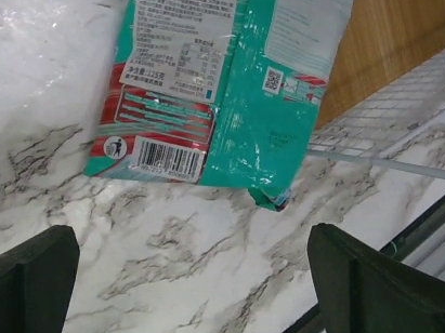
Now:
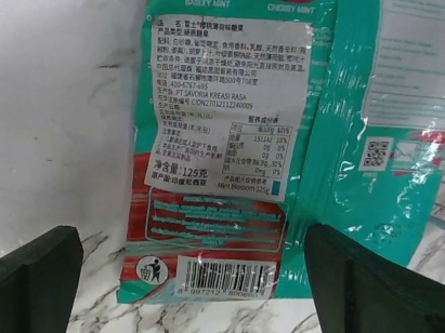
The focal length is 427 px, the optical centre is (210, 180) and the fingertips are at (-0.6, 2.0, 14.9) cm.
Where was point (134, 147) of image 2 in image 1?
[114, 60]
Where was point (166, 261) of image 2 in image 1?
[126, 140]
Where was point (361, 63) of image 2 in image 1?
[264, 18]
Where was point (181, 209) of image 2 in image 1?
[143, 101]
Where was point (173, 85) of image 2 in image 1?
[148, 16]
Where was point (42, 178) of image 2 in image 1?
[43, 72]
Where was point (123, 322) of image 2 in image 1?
[81, 205]
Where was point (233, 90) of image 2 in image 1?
[186, 23]
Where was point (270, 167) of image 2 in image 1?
[206, 79]
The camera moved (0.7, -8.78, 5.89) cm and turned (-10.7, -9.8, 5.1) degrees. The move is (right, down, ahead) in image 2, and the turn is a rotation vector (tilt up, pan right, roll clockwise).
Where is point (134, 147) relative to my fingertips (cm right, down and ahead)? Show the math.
In image 1: (114, 60)
Lens distortion: small
Without the rotation = (114, 60) rotated by (10.7, 9.8, -5.1) degrees = (170, -21)
Shift in y = -21 − 147 = -168 px
Pixels from centre = -21 − 180 = -201 px
Depth = (focal length × move down − pixels from centre × move ahead) ÷ shift = (427 × (-8.78) − (-201) × 5.89) ÷ (-168) = (-3749.06 − (-1183.89)) ÷ (-168) = -2565.17 ÷ (-168) = 15.3 cm
Right of the camera = (x − centre x) × depth ÷ focal length = (134 − 210) × 15.3 ÷ 427 = -2.7 cm
Down from the camera = (y − centre y) × depth ÷ focal length = (147 − 180) × 15.3 ÷ 427 = -1.2 cm
Offset = (right, down, depth) − fingertips = (-2.7, -1.2, 15.3) − (-0.6, 2.0, 14.9) = (-2.1, -3.2, 0.4) cm
If I closed now, would that point be between the fingertips? no
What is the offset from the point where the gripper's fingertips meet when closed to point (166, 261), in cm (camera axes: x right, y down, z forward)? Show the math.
In image 1: (126, 140)
Lens distortion: small
Without the rotation = (126, 140) rotated by (10.7, 9.8, -5.1) degrees = (192, 63)
Shift in y = 63 − 261 = -198 px
Pixels from centre = 63 − 180 = -117 px
Depth = (focal length × move down − pixels from centre × move ahead) ÷ shift = (427 × (-8.78) − (-117) × 5.89) ÷ (-198) = (-3749.06 − (-689.13)) ÷ (-198) = -3059.93 ÷ (-198) = 15.5 cm
Right of the camera = (x − centre x) × depth ÷ focal length = (166 − 210) × 15.5 ÷ 427 = -1.6 cm
Down from the camera = (y − centre y) × depth ÷ focal length = (261 − 180) × 15.5 ÷ 427 = 2.9 cm
Offset = (right, down, depth) − fingertips = (-1.6, 2.9, 15.5) − (-0.6, 2.0, 14.9) = (-1.0, 0.9, 0.6) cm
If I closed now, would that point be between the fingertips? maybe
